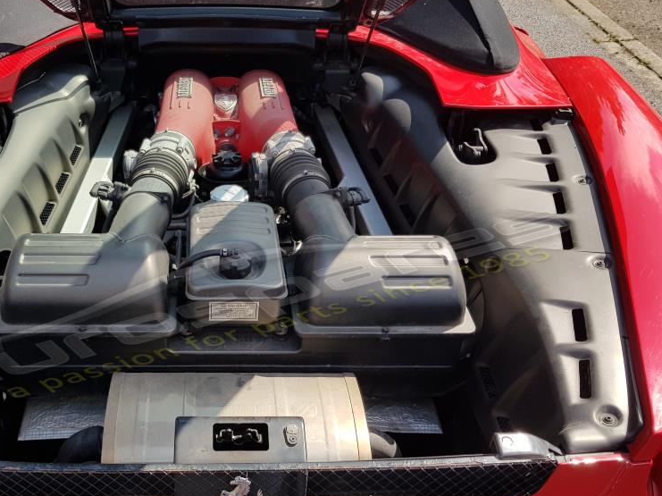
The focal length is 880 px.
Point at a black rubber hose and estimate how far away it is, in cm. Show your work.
Location: (152, 191)
Edges: (125, 240), (171, 138)
Size in the image = √((171 - 125)² + (240 - 138)²) = 112 px
Actual size ≈ 22.3 cm
Distance = focal length · actual size / size in the image = 880 · 22.3 / 112 = 175.2 cm
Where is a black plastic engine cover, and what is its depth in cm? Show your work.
Location: (85, 287)
Edges: (3, 287), (166, 284)
Size in the image = √((166 - 3)² + (287 - 284)²) = 163 px
Actual size ≈ 27.3 cm
Distance = focal length · actual size / size in the image = 880 · 27.3 / 163 = 147.4 cm
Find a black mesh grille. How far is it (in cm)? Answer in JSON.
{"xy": [264, 488], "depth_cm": 127.7}
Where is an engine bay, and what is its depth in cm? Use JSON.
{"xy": [227, 279], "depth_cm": 144.9}
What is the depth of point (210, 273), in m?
1.454
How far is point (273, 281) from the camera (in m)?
1.447
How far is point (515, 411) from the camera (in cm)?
147.6
